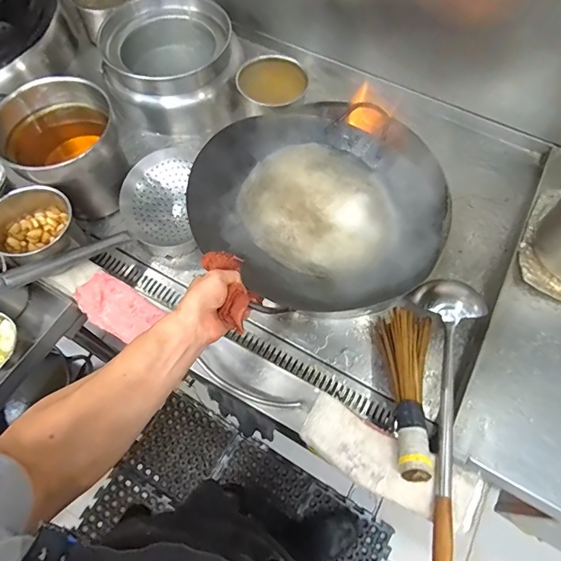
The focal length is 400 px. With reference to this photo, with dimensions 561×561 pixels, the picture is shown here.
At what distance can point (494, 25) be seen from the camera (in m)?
1.029

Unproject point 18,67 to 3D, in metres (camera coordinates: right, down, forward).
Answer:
(-0.703, -0.571, 1.085)

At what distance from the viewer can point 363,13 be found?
1.093 m

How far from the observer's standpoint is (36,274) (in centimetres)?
73.6

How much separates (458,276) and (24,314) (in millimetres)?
913

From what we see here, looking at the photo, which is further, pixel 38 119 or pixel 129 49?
pixel 129 49

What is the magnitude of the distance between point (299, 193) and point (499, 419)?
0.548 m

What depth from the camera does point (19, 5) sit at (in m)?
1.071

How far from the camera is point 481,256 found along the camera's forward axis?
0.914 meters

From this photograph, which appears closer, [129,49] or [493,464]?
[493,464]

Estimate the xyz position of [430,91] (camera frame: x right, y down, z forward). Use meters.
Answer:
(0.430, -0.542, 1.161)

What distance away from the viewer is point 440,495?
2.019 feet

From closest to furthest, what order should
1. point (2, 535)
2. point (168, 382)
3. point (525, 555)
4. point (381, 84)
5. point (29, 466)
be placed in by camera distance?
1. point (2, 535)
2. point (29, 466)
3. point (168, 382)
4. point (381, 84)
5. point (525, 555)

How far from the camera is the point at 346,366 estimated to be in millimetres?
811

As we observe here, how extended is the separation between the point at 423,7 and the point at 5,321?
1.191 meters

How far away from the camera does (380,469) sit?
0.637m

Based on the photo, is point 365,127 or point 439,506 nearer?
point 439,506

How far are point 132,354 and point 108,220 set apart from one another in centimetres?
59.9

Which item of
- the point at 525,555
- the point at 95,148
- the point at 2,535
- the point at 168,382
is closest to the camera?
the point at 2,535

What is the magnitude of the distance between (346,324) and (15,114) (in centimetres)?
81.1

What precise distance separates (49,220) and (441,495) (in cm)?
87.7

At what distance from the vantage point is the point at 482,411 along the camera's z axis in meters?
0.713

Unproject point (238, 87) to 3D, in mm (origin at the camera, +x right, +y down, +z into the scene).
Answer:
(-106, -487, 1018)
